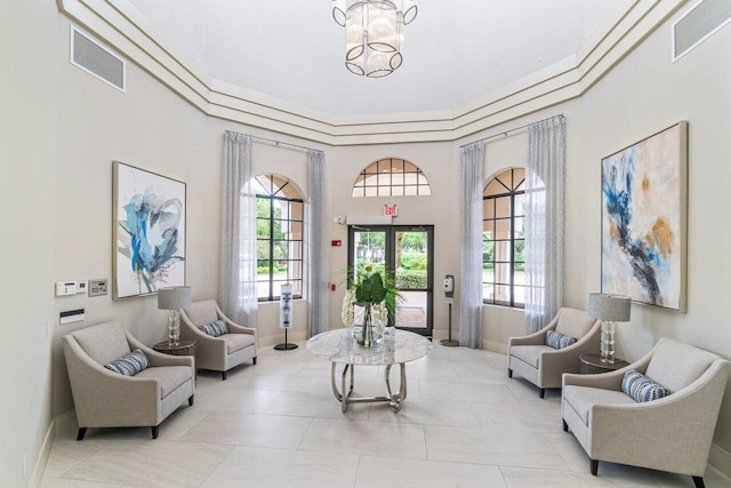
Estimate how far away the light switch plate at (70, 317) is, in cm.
354.1
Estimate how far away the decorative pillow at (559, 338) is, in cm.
467.8
